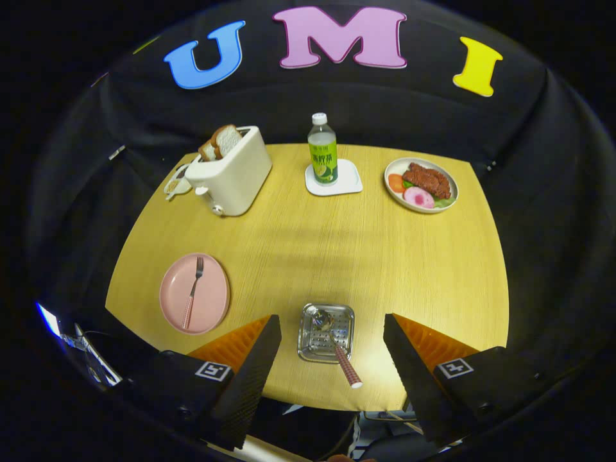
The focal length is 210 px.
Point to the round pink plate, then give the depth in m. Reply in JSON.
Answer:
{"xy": [210, 308], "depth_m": 0.379}

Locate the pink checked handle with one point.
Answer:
[339, 352]

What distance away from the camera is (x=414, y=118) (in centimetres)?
49.1

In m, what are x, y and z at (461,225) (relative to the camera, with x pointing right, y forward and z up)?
(0.353, 0.394, 0.019)

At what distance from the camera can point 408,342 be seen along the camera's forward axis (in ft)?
0.30

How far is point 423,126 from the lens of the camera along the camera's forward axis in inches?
19.92

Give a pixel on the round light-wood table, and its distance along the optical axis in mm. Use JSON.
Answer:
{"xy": [367, 256], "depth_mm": 399}

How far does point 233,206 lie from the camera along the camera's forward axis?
48.1 cm

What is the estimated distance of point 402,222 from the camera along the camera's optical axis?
0.43 metres

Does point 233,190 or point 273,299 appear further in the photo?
point 233,190

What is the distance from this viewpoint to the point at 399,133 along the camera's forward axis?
563 millimetres

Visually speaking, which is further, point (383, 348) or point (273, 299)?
point (273, 299)

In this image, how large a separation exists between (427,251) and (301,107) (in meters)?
0.59

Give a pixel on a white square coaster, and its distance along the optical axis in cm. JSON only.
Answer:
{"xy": [340, 186], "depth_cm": 50.3}

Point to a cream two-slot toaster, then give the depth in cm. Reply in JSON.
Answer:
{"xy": [232, 173], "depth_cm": 42.2}

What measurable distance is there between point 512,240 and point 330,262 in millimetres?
685

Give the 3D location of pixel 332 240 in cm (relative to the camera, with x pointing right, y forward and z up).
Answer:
(5.0, 43.3, -2.4)

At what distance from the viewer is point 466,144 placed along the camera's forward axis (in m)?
0.51

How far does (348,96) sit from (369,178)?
0.30 metres

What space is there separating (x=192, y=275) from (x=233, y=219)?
18.9cm

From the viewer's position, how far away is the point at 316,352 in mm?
290

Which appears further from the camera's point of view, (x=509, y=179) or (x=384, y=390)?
(x=509, y=179)
